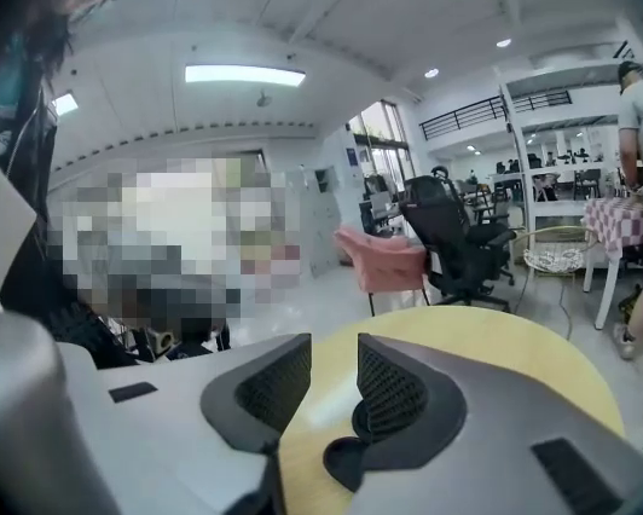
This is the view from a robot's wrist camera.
nearest pick (the surface at (371, 76), the surface at (496, 186)):
the surface at (371, 76)
the surface at (496, 186) to the surface at (302, 98) dist:
3.49m
the surface at (285, 172) depth (from camera):
2.70m
farther one between the surface at (260, 148) and the surface at (302, 97):
the surface at (260, 148)
est. distance the surface at (285, 172) to the surface at (417, 217):
2.32m
farthest of the surface at (302, 98) and the surface at (417, 217):
the surface at (302, 98)
